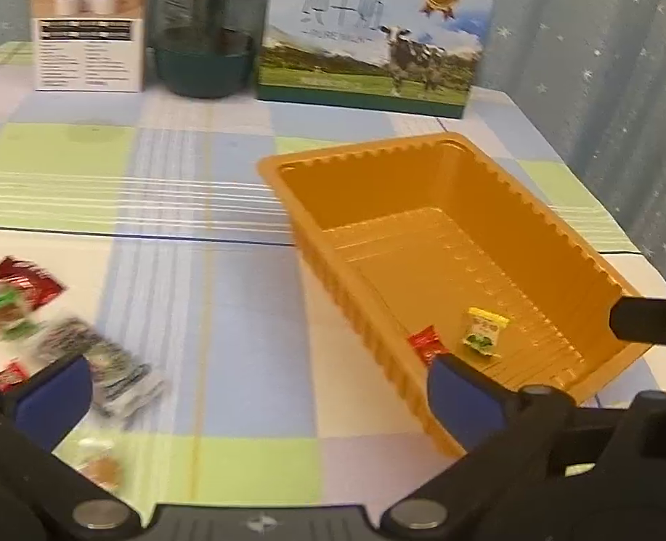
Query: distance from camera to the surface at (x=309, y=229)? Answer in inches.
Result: 13.9 in
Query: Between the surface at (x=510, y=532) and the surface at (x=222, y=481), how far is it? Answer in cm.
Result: 25.1 cm
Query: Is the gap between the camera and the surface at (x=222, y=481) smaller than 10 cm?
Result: nope
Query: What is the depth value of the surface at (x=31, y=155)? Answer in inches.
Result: 18.0 in
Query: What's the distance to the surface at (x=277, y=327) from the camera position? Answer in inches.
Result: 14.7 in
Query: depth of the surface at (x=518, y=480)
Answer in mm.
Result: 73 mm
